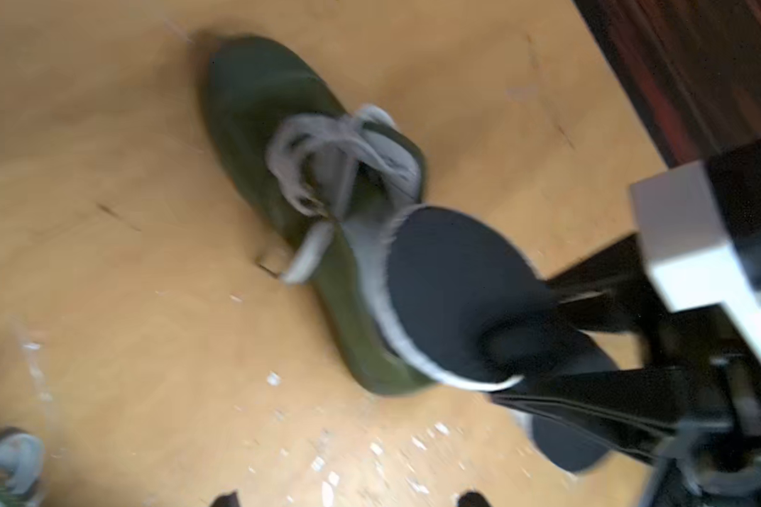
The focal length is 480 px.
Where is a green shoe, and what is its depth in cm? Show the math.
Pixel: (325, 170)
Opposite edges: (281, 236), (424, 163)
Size in the image = sqrt((424 - 281)**2 + (236 - 163)**2) = 161 px
Actual size ~ 10.0 cm
Distance from the camera = focal length * actual size / size in the image = 480 * 10.0 / 161 = 29.8 cm
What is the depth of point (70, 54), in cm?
30.8
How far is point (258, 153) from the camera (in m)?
0.308
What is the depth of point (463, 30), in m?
0.493
